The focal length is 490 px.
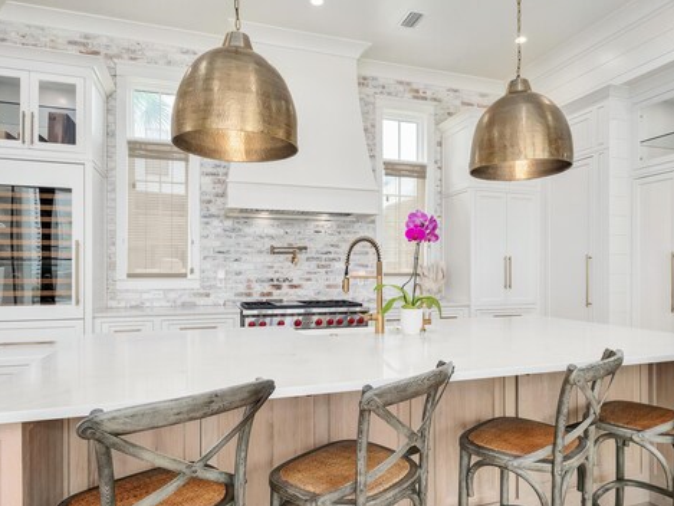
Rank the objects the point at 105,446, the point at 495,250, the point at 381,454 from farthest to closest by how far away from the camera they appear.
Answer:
the point at 495,250, the point at 381,454, the point at 105,446

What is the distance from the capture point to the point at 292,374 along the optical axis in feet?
5.10

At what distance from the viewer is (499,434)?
1.78m

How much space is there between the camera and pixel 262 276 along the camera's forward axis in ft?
16.1

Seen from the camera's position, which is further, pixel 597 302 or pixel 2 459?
pixel 597 302

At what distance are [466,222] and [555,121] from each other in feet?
10.2

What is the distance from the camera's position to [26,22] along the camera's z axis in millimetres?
4443

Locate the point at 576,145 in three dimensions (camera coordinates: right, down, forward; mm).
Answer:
(2395, -1064, 4823)

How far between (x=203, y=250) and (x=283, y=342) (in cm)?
283

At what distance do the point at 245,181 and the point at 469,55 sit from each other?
2.70m

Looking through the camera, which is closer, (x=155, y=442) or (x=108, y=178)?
(x=155, y=442)

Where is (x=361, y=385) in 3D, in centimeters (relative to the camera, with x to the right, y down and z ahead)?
(8, 40, 147)

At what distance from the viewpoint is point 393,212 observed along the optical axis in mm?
5458

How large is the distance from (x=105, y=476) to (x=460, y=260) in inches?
179

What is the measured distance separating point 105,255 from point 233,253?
3.68ft

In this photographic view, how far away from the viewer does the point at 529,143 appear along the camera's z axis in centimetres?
203

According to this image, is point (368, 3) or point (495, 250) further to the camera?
point (495, 250)

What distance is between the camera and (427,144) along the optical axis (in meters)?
5.57

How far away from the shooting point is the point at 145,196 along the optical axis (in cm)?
471

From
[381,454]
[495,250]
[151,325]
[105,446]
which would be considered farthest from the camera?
[495,250]

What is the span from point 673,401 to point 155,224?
13.9 ft

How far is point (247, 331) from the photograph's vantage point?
2586 millimetres

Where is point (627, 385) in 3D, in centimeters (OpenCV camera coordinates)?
(149, 68, 242)
